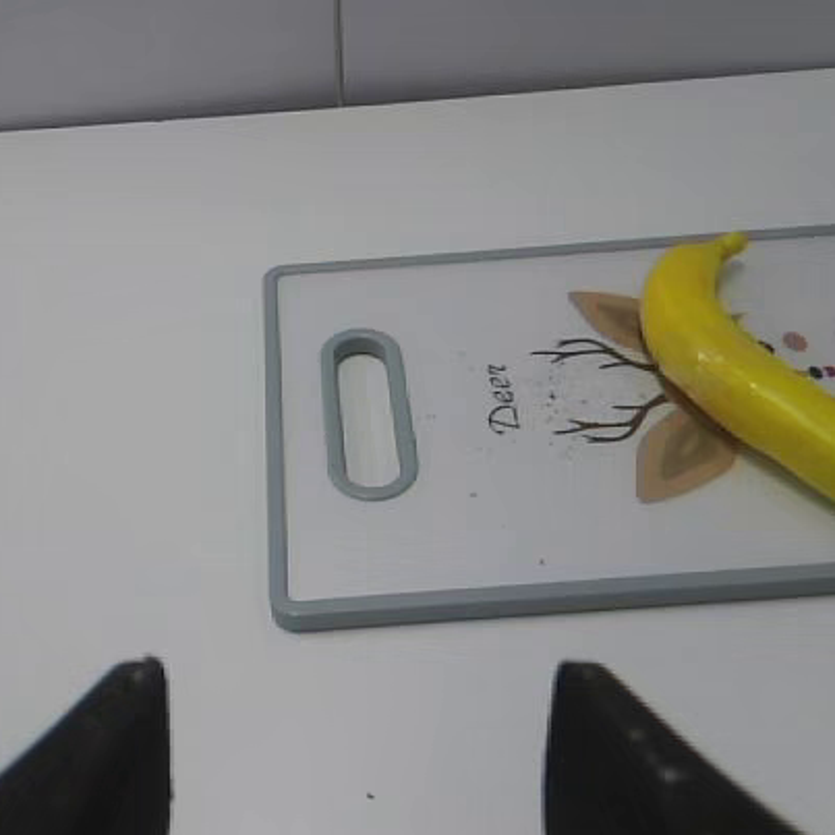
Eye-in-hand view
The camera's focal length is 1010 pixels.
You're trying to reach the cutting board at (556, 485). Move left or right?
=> right
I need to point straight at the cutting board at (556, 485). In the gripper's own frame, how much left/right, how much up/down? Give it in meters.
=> right: 0.090 meters; down: 0.092 meters
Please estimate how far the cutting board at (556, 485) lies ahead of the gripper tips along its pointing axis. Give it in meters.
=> 0.314 meters
